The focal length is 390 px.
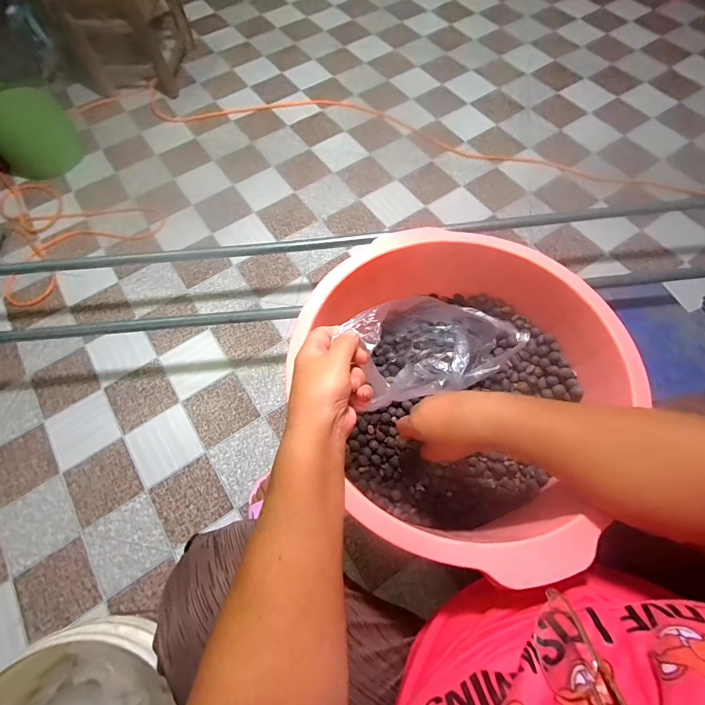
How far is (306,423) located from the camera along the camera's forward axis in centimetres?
31.9

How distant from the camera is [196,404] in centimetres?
89.9

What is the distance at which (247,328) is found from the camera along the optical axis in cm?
98.5

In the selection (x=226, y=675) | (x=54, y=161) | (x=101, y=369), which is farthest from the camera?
(x=54, y=161)

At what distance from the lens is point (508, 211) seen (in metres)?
1.12

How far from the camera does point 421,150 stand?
3.996 ft

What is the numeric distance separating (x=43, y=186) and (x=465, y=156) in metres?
1.30

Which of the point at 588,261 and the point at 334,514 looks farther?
the point at 588,261

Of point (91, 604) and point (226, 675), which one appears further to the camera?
point (91, 604)

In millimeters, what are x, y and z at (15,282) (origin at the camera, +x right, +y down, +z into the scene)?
(-931, -194, 1073)

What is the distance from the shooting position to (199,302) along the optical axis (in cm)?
102.1

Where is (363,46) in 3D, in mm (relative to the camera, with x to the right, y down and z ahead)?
(40, -1147, 1453)

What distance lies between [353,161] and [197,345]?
74.4cm

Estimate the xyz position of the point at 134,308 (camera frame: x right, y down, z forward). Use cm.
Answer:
(-57.6, -11.6, 102.5)

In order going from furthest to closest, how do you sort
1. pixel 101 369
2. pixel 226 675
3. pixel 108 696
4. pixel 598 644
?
1. pixel 101 369
2. pixel 108 696
3. pixel 226 675
4. pixel 598 644

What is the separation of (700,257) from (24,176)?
1946mm

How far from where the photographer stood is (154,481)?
829mm

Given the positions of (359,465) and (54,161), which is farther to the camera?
(54,161)

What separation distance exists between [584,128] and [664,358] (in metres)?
0.85

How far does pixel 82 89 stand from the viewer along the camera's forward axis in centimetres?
137.0

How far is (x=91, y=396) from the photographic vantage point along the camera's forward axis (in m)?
0.92

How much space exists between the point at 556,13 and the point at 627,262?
3.676 ft

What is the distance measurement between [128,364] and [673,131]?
5.641ft
